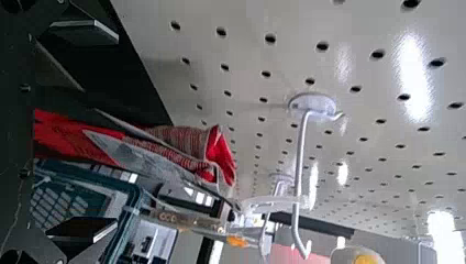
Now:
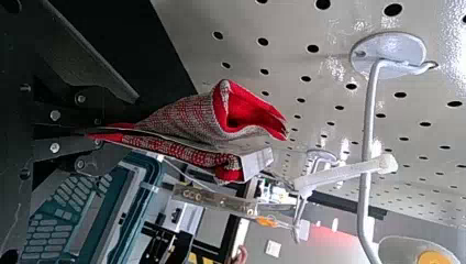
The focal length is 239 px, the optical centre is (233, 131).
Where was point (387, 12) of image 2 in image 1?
[307, 82]
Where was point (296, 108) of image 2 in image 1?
[256, 140]
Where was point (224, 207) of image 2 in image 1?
[197, 226]
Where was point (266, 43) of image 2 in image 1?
[230, 95]
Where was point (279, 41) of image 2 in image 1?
[240, 94]
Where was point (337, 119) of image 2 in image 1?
[289, 149]
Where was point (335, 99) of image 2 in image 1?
[285, 134]
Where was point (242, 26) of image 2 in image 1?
[211, 83]
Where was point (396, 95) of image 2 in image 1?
[326, 132]
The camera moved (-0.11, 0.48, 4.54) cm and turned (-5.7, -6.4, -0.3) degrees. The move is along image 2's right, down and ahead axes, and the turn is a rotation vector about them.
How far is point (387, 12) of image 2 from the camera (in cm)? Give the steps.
Match in image 1: (307, 82)
Lens distortion: small
Corrected for the turn = (307, 82) rotated by (5.7, 6.4, 0.3) degrees = (340, 54)
Disparity in x = 340 - 387 = -47 px
Pixels from centre = 340 - 233 = 107 px
Depth = (focal length × move right - pixels from centre × move ahead) / disparity = (239 × (-0.11) - 107 × 4.54) / (-47) = (-26.29 - 485.78) / (-47) = -512.07 / (-47) = 10.9 cm
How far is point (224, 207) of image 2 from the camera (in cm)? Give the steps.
Match in image 1: (197, 226)
Lens distortion: small
Corrected for the turn = (197, 226) rotated by (5.7, 6.4, 0.3) degrees = (224, 198)
Disparity in y = 198 - 207 = -9 px, too small to triangulate
Depth by eye ≈ 26.7 cm
